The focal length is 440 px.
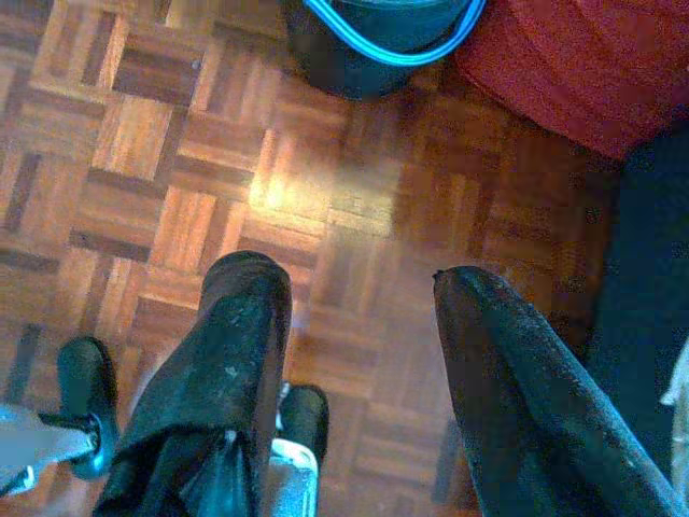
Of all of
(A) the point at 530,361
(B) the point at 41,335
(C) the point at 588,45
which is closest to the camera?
(A) the point at 530,361

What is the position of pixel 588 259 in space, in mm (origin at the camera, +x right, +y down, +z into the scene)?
(382, 9, 681)

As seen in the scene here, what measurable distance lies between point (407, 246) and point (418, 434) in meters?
0.283

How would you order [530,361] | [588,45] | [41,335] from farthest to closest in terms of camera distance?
[41,335] > [588,45] > [530,361]

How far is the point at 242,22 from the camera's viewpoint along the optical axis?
678 mm

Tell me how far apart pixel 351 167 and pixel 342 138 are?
0.155 feet

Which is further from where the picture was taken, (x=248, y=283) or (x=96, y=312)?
(x=96, y=312)

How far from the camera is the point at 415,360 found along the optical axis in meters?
0.659

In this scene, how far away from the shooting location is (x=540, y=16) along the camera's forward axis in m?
0.477

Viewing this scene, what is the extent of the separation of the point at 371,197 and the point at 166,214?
310 mm

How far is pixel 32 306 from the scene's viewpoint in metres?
0.634

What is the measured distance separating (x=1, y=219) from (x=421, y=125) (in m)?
0.644

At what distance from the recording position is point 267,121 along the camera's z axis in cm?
66.8

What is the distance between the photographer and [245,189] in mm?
658

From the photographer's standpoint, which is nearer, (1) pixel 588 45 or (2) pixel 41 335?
(1) pixel 588 45

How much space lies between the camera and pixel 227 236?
0.652m

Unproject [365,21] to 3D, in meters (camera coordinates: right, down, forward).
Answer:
(0.020, -0.231, 0.432)

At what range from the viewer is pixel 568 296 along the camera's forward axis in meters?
0.678

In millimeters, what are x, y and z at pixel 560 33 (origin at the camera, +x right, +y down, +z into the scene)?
(240, -244, 484)

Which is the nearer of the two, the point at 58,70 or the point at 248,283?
the point at 248,283

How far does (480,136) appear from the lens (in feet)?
2.251

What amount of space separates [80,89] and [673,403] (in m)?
0.873

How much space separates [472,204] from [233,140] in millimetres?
381
